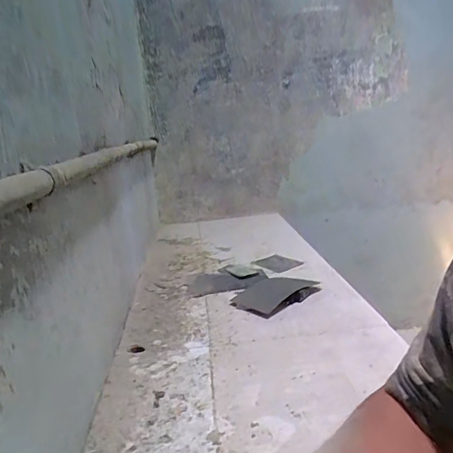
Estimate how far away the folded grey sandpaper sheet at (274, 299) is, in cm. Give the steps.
Opposite edges: (231, 303), (318, 282)
Real size ≈ 23.7 cm
Apparent size = √((318 - 231)² + (303 - 282)²) = 89 px
Focal length ≈ 410 px
Distance = focal length · real size / apparent size = 410 · 23.7 / 89 = 109.2 cm
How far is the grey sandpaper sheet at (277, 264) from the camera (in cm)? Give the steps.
Opposite edges: (251, 262), (303, 262)
Real size ≈ 17.2 cm
Apparent size = 303 - 251 = 52 px
Distance = focal length · real size / apparent size = 410 · 17.2 / 52 = 135.6 cm
